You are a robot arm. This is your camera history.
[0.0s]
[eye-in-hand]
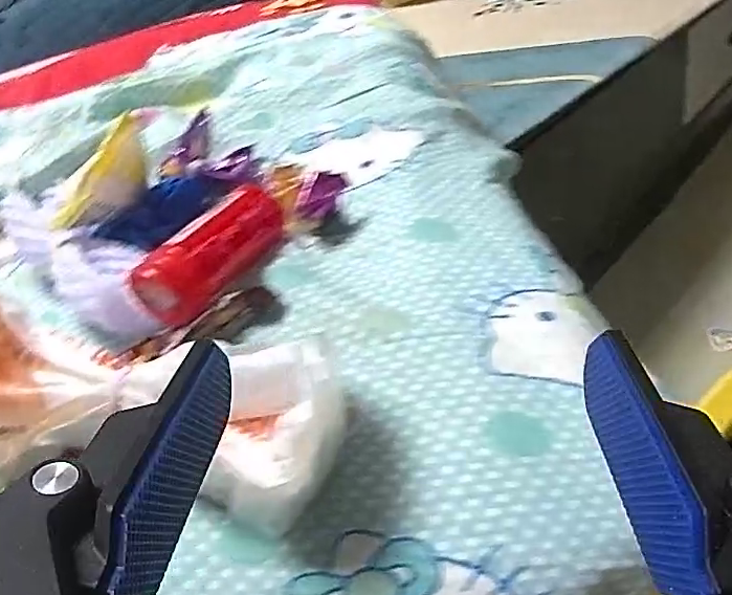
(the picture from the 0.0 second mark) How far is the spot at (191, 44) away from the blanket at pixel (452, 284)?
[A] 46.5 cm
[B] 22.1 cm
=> [A] 46.5 cm
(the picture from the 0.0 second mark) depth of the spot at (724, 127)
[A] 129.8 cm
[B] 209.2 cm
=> [A] 129.8 cm
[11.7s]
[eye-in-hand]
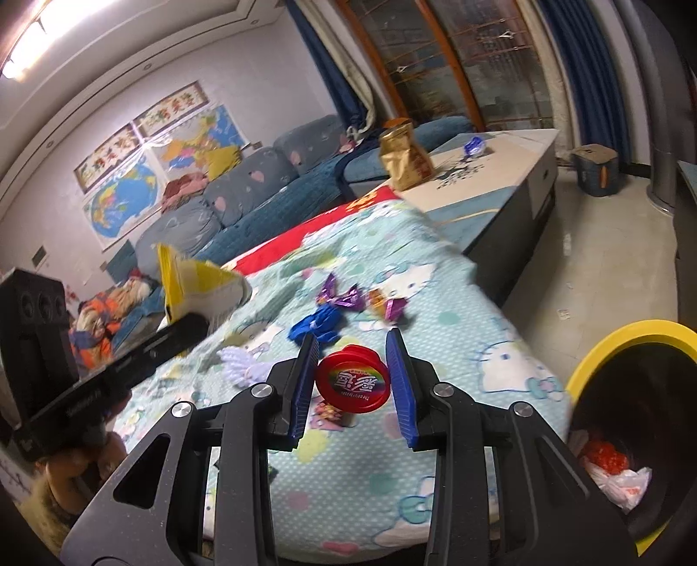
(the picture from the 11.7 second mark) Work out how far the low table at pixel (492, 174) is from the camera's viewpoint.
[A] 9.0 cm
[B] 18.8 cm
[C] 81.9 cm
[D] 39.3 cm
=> [C] 81.9 cm
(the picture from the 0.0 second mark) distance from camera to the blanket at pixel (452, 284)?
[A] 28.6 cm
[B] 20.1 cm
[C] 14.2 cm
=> [A] 28.6 cm
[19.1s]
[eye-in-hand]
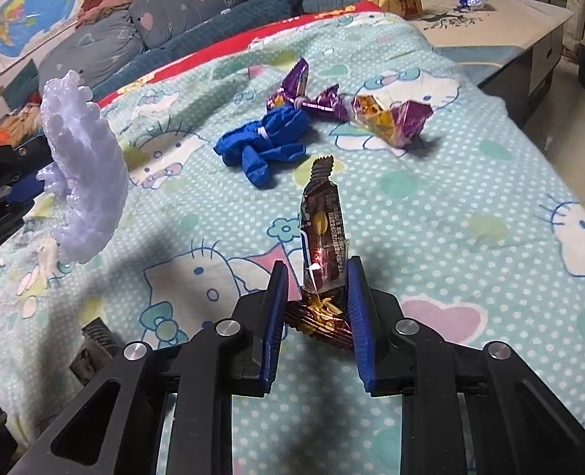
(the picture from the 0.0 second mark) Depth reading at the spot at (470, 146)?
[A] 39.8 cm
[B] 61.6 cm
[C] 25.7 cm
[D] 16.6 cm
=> [A] 39.8 cm
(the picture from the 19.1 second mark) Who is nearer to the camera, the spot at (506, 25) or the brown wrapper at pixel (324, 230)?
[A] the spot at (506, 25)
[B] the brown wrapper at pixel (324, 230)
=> [B] the brown wrapper at pixel (324, 230)
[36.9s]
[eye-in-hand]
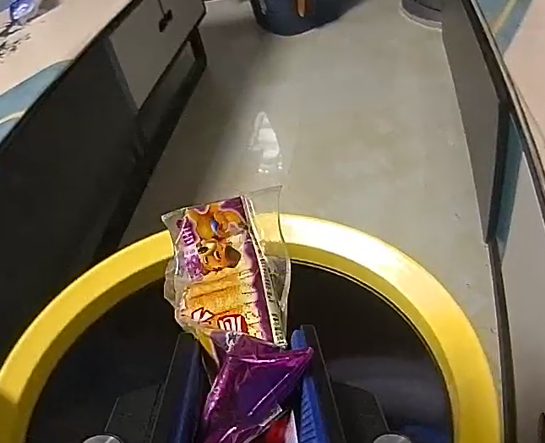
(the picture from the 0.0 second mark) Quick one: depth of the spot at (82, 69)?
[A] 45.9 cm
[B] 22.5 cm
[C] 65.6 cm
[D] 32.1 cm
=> [C] 65.6 cm
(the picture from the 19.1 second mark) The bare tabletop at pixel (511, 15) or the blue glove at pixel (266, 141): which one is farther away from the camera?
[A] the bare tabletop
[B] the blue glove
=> [A] the bare tabletop
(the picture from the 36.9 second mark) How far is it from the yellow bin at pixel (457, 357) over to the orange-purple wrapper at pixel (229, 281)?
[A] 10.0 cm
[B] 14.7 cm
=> [B] 14.7 cm
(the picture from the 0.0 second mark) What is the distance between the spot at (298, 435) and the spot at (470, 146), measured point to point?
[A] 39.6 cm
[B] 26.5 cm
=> [B] 26.5 cm
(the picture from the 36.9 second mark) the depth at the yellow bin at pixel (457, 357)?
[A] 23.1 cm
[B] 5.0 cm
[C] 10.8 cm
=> [A] 23.1 cm
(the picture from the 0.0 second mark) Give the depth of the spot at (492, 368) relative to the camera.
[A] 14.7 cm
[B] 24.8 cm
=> [B] 24.8 cm
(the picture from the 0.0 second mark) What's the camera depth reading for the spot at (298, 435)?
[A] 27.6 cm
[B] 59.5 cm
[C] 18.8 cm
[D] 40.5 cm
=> [C] 18.8 cm
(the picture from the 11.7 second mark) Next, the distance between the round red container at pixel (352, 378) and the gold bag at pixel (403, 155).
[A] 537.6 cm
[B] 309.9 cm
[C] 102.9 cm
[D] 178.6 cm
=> [C] 102.9 cm
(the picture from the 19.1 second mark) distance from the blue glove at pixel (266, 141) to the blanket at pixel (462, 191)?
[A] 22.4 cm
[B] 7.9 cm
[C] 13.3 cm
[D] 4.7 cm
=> [C] 13.3 cm
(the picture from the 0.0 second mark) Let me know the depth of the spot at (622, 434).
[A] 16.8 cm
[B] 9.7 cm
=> [B] 9.7 cm
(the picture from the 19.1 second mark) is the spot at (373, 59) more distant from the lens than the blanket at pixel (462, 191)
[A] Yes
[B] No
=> [A] Yes
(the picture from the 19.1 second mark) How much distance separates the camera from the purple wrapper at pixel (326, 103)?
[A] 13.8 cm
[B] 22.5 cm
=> [B] 22.5 cm
